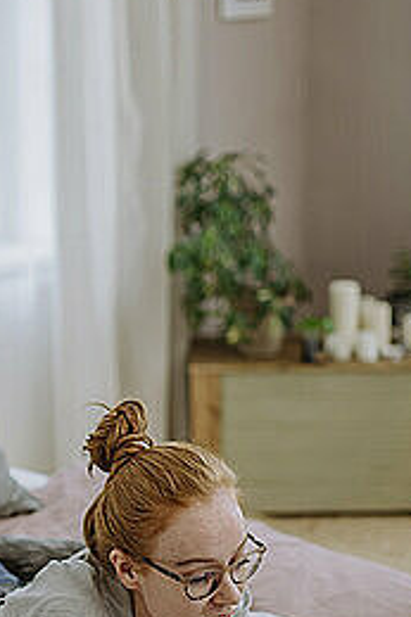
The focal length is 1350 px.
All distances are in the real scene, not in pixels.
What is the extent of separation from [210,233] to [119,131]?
1.21ft

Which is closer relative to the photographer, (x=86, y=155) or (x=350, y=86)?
(x=86, y=155)

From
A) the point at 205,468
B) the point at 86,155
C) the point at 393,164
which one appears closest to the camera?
the point at 205,468

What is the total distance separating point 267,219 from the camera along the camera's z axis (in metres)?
3.82

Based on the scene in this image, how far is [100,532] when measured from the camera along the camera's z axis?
164cm

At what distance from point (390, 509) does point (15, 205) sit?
1314mm

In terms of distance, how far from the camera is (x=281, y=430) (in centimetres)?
367

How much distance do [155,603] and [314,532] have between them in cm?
207

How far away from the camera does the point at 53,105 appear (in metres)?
3.45

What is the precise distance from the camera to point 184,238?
388cm

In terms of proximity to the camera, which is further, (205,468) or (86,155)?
(86,155)

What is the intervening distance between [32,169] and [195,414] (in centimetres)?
79

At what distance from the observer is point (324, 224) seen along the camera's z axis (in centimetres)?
434

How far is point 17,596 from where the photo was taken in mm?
1723

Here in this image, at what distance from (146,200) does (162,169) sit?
9 cm

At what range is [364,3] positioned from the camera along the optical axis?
414 centimetres

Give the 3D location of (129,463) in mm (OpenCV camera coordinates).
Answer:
(-93, 191, 1648)

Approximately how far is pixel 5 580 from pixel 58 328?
1550 millimetres

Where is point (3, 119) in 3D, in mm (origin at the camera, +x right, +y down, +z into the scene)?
(-505, -471, 3400)

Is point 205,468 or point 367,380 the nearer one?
point 205,468

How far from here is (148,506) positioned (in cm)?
158

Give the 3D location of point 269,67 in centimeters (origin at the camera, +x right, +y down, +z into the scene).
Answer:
(19, -73, 417)

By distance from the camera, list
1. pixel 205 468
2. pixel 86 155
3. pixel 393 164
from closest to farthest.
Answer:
pixel 205 468 → pixel 86 155 → pixel 393 164
